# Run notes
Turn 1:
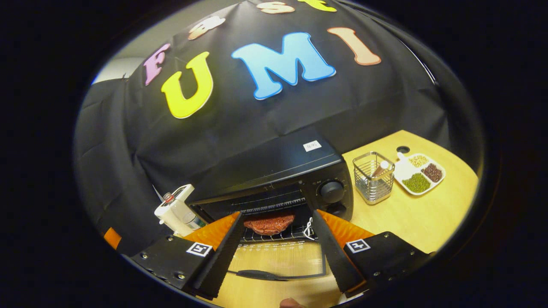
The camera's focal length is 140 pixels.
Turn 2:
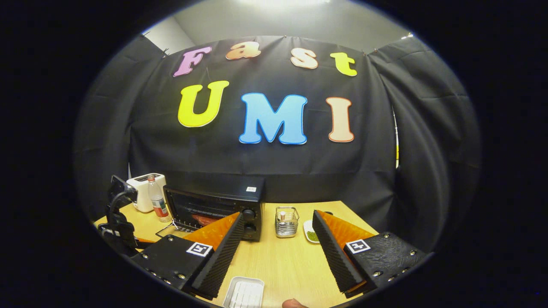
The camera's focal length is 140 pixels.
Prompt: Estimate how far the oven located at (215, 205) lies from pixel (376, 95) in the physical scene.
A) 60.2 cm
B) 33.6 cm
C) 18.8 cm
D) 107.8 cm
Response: D

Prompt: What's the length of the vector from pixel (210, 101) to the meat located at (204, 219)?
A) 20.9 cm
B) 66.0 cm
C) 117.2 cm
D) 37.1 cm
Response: B

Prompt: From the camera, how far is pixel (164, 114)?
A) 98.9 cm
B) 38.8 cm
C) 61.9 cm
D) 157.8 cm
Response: C

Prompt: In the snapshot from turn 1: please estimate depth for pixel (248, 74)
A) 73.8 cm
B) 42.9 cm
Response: B

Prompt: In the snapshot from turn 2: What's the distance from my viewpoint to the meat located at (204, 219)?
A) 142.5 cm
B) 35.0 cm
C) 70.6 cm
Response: B

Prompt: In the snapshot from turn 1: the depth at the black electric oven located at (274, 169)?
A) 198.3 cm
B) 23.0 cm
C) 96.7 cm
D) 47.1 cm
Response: B

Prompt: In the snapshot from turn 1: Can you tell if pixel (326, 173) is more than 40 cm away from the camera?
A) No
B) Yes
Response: A

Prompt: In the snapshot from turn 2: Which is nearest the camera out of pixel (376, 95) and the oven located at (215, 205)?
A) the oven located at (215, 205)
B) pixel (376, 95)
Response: A

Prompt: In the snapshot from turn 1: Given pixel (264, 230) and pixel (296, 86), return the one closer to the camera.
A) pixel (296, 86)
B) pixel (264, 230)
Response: B

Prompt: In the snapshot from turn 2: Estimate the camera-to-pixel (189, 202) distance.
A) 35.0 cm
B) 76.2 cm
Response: A

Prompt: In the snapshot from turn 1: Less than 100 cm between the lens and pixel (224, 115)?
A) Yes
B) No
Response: A

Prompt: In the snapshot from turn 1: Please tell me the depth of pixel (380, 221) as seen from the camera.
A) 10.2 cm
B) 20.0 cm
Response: B

